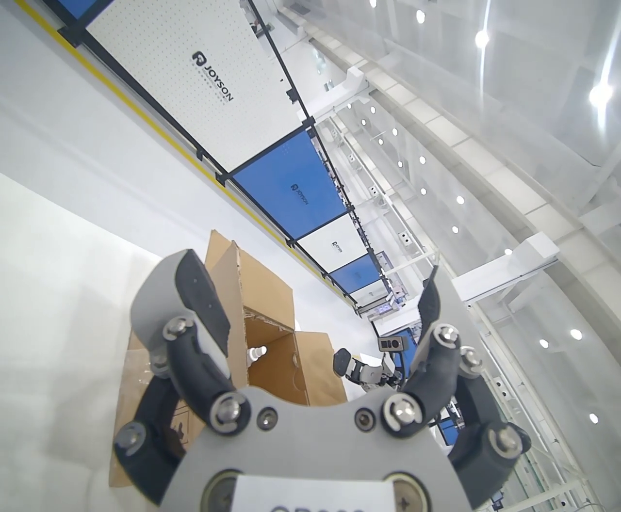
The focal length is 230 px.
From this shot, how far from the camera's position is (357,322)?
5.385 m

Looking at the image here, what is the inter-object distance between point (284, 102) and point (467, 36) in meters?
4.284

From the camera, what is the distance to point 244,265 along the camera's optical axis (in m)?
0.482

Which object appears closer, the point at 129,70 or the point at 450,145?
the point at 129,70

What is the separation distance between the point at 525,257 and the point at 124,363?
5690 millimetres

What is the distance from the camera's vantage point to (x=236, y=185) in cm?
257.2

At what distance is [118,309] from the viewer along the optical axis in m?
0.382

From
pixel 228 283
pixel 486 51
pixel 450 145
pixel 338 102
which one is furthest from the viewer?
pixel 338 102

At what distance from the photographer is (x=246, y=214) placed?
2.652 meters

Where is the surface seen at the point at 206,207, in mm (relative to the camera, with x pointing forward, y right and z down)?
(1983, -944, -421)

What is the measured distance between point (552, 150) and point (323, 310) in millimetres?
4639

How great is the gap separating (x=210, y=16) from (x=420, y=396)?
7.671 feet

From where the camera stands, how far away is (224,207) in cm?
225.6

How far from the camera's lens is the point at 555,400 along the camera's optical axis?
4.798m

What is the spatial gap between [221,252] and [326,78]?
827.2 centimetres

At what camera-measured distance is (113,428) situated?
299mm

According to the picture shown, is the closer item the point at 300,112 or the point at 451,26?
the point at 300,112

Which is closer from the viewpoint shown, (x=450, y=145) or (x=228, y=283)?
(x=228, y=283)

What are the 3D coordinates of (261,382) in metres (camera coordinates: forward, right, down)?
(0.555, -0.133, 0.307)

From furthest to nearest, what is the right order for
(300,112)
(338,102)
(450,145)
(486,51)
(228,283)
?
(338,102), (450,145), (486,51), (300,112), (228,283)

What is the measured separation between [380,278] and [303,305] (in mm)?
2607

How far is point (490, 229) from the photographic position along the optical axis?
16.538 ft

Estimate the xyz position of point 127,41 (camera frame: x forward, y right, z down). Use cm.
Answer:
(144.5, -130.7, -148.8)
